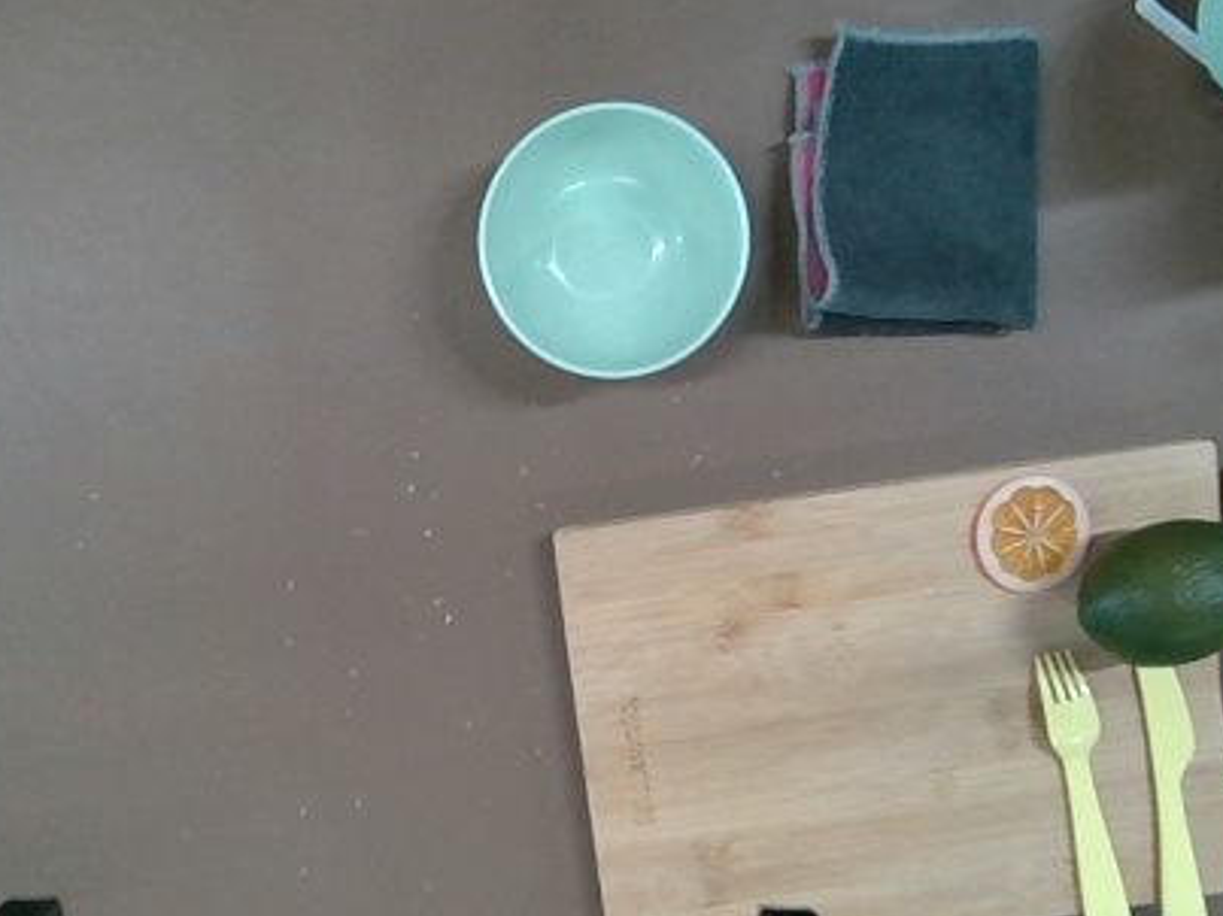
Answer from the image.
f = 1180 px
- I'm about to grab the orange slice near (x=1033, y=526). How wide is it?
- 5.6cm, roughly.
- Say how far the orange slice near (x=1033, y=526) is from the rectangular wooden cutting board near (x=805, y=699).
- I get 14.0cm.
